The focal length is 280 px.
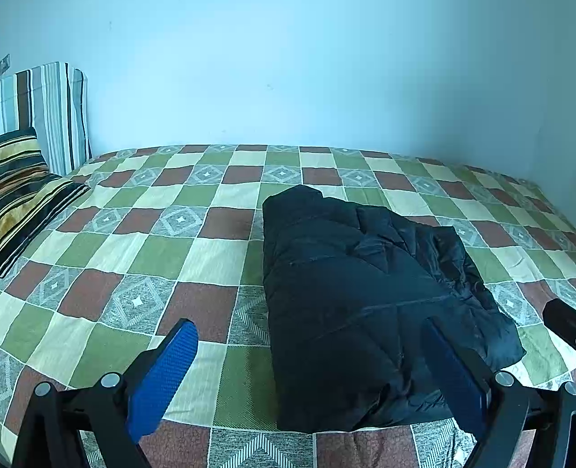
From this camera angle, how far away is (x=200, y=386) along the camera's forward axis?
0.256 metres

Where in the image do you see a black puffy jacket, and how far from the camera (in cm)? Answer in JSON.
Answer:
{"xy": [367, 306], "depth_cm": 23.8}

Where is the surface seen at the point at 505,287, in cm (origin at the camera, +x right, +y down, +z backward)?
(39.3, 9.3, -38.8)

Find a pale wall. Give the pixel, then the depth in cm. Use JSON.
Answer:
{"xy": [308, 52], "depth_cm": 74.6}

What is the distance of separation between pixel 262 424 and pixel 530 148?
1327mm

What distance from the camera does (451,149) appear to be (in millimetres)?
862

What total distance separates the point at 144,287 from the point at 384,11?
0.983 m

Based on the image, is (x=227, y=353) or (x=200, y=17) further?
(x=200, y=17)

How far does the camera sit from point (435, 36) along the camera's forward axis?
666 millimetres

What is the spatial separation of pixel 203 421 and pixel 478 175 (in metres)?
1.032

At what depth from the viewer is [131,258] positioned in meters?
0.433

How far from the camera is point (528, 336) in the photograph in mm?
288

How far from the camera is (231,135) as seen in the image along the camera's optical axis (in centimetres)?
89.8

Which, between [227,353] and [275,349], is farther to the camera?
[227,353]

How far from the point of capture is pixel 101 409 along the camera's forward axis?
0.054 meters

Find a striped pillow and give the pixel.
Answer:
[6, 197]

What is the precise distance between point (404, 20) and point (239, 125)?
2.184 ft

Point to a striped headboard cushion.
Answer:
(38,106)

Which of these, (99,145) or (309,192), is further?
(99,145)

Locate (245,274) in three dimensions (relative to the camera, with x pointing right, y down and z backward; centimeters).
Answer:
(-6.4, 6.1, -42.2)

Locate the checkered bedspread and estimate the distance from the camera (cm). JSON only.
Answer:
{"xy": [137, 247], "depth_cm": 45.8}

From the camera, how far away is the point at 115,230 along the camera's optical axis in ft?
1.638
